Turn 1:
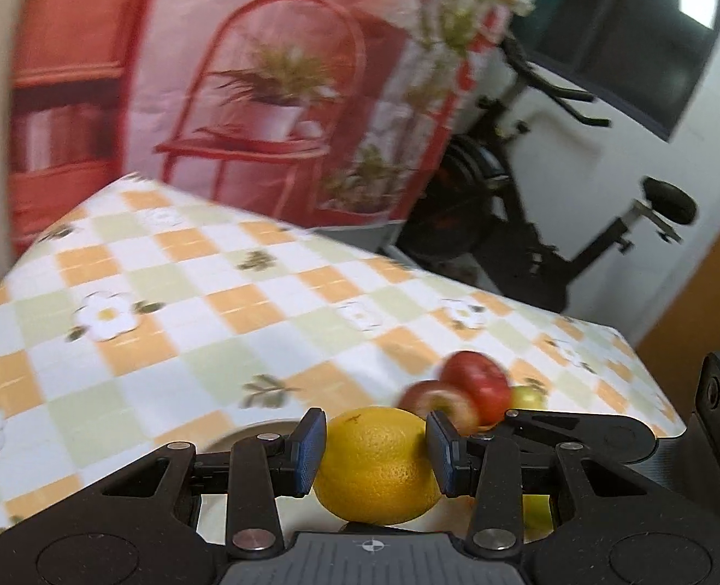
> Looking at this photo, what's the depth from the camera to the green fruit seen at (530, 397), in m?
Around 0.35 m
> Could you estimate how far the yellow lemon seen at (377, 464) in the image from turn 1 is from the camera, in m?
Around 0.14 m
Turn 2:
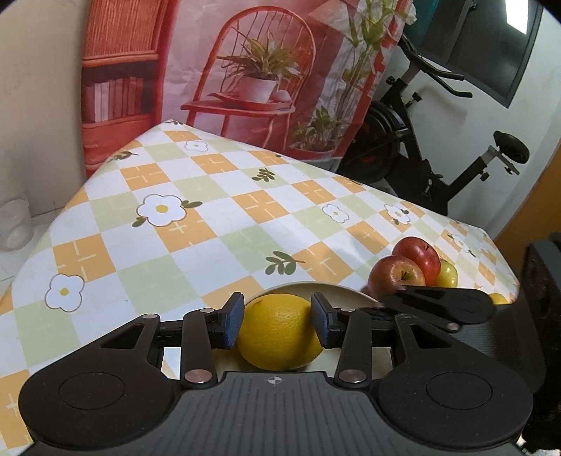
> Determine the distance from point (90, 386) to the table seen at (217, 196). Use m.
Around 0.31 m
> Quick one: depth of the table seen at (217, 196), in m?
Around 0.34 m
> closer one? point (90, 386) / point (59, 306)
Point (90, 386)
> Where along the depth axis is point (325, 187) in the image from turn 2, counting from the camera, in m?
Around 0.45 m
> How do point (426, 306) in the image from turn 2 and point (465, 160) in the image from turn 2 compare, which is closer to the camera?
Point (426, 306) in the image from turn 2
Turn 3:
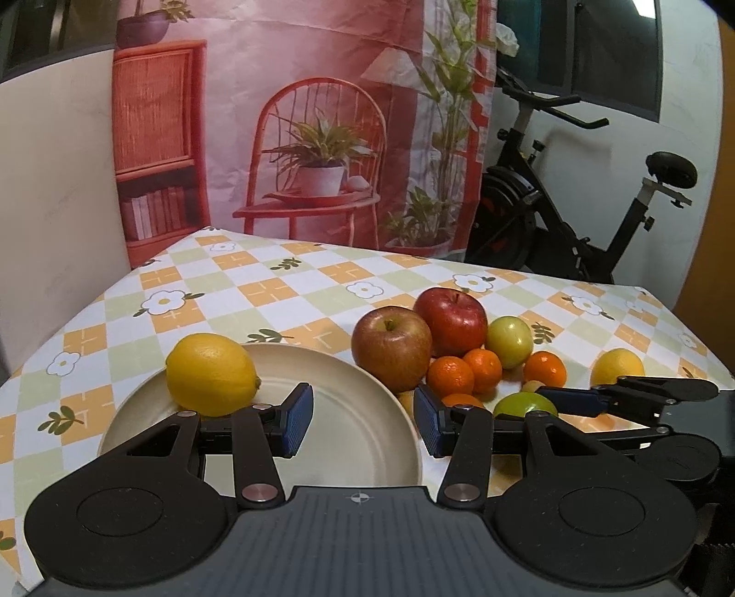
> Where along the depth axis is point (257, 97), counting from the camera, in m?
Around 0.71 m
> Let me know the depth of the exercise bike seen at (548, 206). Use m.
Around 1.22 m
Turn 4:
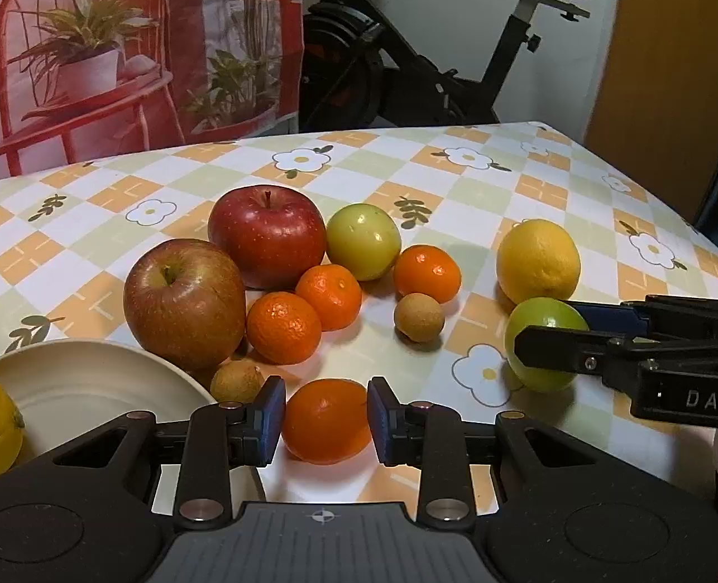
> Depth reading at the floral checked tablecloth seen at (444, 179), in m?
Around 0.41 m
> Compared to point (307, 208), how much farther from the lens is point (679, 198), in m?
Around 0.49 m
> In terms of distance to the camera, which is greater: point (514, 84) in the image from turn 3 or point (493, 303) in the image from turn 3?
Point (514, 84) in the image from turn 3
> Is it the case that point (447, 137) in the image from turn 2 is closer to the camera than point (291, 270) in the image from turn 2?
No
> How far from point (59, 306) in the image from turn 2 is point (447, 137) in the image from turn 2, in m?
Around 1.80 m
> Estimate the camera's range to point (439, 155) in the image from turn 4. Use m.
Around 0.45 m
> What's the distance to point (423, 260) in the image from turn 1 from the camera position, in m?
Around 1.68 m
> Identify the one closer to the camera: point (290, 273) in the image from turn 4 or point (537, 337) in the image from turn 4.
Point (537, 337) in the image from turn 4
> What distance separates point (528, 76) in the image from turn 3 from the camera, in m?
Around 1.44 m
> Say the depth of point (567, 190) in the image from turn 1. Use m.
Around 1.49 m
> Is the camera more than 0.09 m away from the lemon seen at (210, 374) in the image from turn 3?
Yes
